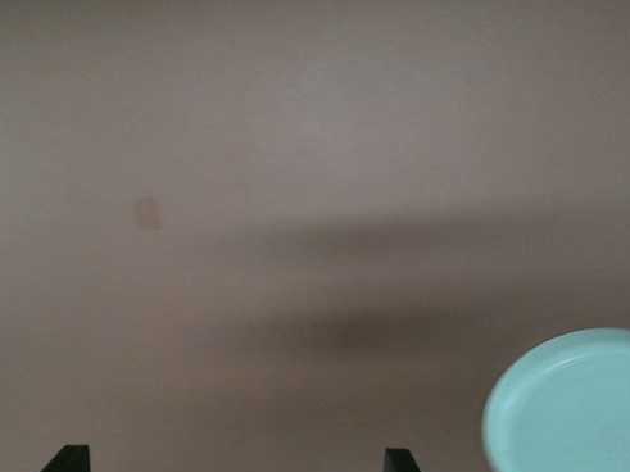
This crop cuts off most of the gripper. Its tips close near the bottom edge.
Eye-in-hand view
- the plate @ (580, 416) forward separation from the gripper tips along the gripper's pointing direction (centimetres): 25.1
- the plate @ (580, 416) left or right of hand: right
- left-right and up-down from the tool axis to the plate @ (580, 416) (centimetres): 27.6 right; 8.4 down
